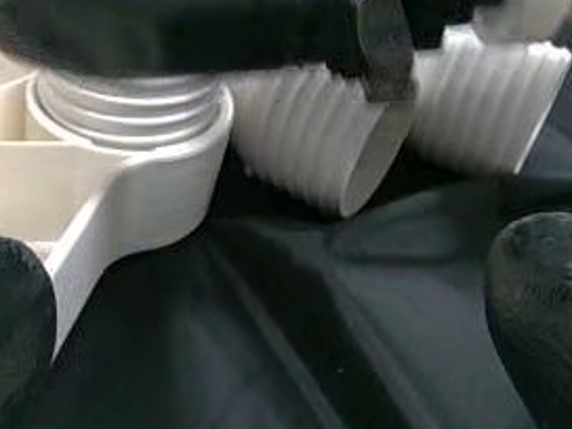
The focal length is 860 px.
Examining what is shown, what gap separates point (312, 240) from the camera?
25.4 cm

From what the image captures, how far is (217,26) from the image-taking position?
16.4 cm

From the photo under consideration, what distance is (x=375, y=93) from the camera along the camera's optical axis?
176 millimetres

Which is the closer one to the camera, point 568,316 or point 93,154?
point 568,316

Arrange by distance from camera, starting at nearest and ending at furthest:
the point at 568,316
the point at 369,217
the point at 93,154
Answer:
the point at 568,316
the point at 93,154
the point at 369,217

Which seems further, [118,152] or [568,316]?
[118,152]

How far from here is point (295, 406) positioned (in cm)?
20.9

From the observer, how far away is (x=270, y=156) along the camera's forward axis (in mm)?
261

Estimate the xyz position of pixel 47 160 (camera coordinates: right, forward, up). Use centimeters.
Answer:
(-5.8, 20.0, 1.3)

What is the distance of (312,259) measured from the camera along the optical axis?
0.247 m

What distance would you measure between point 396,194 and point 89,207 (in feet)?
0.386

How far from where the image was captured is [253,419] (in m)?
0.203

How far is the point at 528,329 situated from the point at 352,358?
0.133 metres

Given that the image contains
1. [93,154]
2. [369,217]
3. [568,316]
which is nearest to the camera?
[568,316]

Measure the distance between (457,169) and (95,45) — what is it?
164mm

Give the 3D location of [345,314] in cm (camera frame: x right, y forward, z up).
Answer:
(1.5, 23.4, -2.7)

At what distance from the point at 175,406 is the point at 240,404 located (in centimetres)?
1.6

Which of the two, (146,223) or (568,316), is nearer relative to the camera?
(568,316)

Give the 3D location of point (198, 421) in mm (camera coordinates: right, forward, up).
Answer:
(-21, 199, -49)

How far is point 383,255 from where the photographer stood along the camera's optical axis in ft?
0.839

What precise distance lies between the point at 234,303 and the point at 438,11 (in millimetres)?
98

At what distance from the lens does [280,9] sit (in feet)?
0.549
